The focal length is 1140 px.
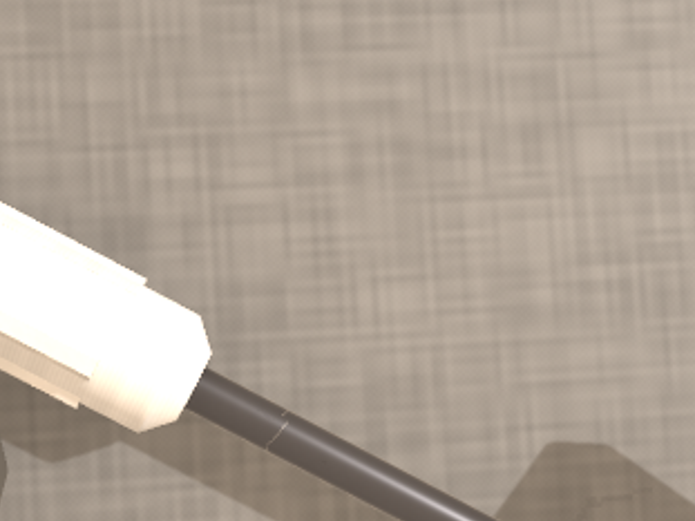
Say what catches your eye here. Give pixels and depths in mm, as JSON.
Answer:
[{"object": "screwdriver", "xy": [157, 370], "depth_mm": 116}]

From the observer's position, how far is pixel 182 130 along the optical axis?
13.4cm

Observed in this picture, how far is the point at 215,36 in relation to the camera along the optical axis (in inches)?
5.32

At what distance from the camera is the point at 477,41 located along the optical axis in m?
0.140

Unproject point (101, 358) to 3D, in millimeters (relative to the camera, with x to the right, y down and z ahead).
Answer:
(-25, 10, 115)

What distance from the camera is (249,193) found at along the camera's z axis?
0.440 feet

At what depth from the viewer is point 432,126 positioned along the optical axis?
0.454ft

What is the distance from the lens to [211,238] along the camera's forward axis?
5.24 inches

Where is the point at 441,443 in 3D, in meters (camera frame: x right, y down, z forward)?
(0.011, 0.022, 0.135)

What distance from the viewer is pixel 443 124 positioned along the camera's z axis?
0.455 feet

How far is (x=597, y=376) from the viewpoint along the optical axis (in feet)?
0.456
